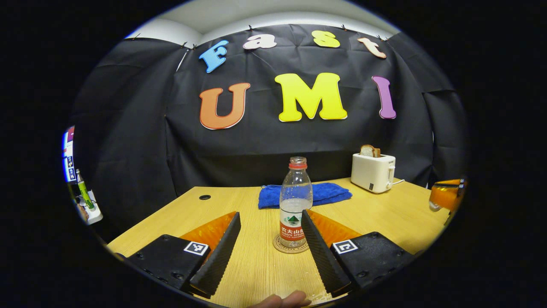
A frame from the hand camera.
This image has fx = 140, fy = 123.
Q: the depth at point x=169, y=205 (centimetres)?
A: About 37.7 centimetres.
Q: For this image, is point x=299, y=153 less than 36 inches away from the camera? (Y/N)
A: Y
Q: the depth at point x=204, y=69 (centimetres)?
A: Depth: 60.4 centimetres.
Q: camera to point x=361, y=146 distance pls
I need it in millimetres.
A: It's 577 millimetres away.
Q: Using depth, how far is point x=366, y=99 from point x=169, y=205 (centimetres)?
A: They're about 106.4 centimetres apart.
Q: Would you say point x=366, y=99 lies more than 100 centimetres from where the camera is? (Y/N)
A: N
